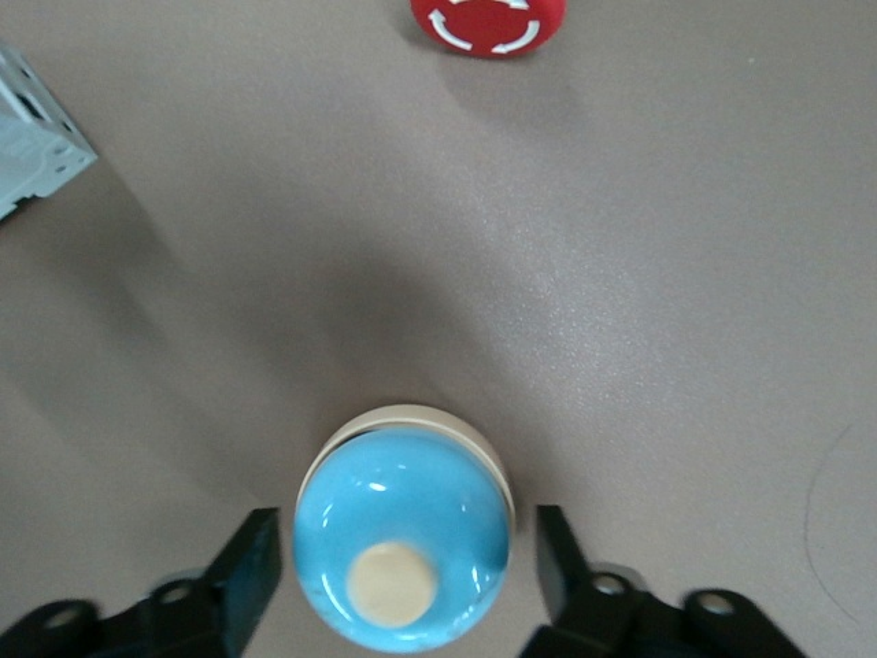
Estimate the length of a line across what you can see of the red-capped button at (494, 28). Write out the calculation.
True size: about 3.6 cm
Edges: (422, 28), (558, 28)
Apparent size = 558 - 422 = 136 px
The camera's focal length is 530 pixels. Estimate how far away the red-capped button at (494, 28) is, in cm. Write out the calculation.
Depth = focal length * true size / apparent size = 530 * 3.6 / 136 = 14.0 cm
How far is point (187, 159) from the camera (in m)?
0.15
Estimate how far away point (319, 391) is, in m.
0.16
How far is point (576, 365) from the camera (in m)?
0.16
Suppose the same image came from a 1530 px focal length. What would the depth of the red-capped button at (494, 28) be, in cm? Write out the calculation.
Depth = focal length * true size / apparent size = 1530 * 3.6 / 136 = 40.5 cm
